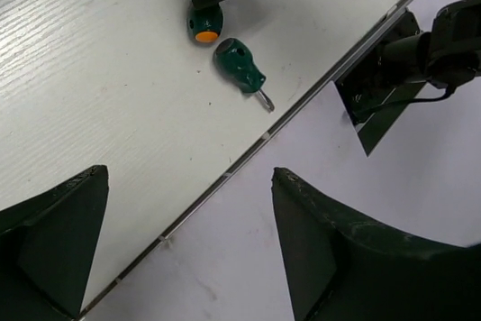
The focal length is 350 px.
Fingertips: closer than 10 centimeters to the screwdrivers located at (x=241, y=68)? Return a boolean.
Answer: false
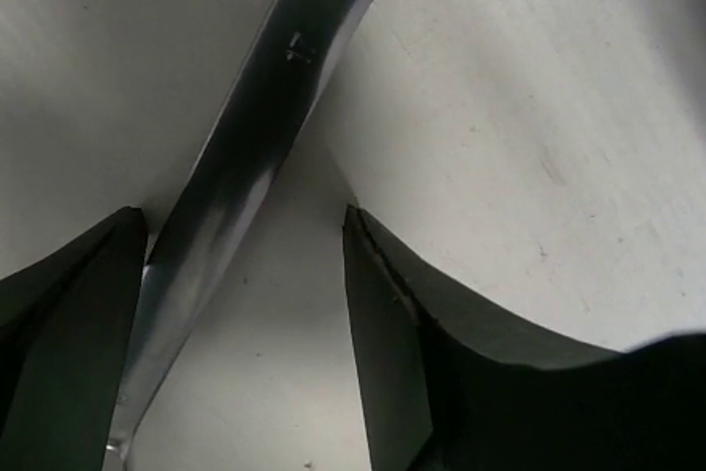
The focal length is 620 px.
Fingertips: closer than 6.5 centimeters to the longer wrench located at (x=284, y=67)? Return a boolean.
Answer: true
